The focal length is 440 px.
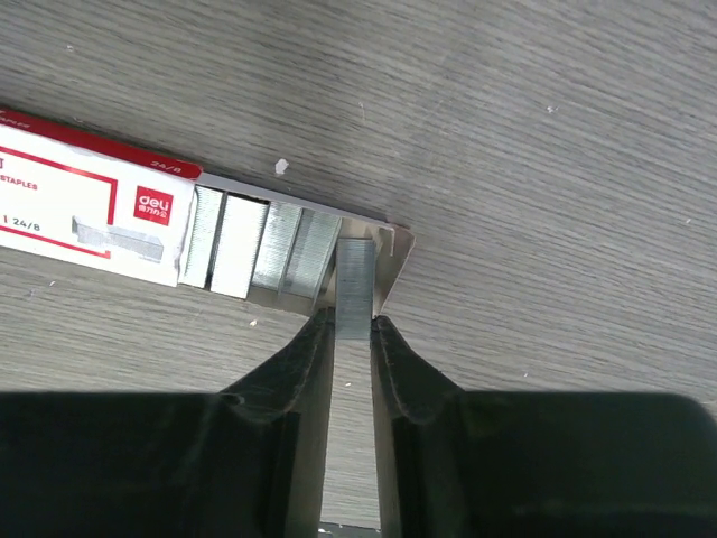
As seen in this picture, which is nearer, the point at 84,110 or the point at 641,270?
the point at 84,110

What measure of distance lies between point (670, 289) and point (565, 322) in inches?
1.62

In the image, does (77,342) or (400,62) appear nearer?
(400,62)

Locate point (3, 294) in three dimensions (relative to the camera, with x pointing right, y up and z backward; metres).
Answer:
(-0.125, -0.009, -0.152)

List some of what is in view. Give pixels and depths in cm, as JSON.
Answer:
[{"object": "red-and-white staple box", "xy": [90, 213], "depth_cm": 12.6}]

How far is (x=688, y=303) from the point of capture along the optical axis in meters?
0.172

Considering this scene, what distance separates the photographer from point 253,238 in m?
0.136

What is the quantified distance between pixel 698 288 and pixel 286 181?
162 millimetres

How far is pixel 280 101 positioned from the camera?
0.405ft

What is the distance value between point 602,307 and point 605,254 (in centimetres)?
2.5

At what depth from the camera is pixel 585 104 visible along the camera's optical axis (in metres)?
0.129

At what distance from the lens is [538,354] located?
18.2 cm

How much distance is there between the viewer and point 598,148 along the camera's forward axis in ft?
0.447

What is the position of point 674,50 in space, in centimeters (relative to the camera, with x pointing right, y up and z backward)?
(8.9, 6.1, -12.2)

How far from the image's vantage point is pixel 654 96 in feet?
0.423

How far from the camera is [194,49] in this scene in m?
0.115

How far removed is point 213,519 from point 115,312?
144 millimetres

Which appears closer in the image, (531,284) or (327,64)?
(327,64)
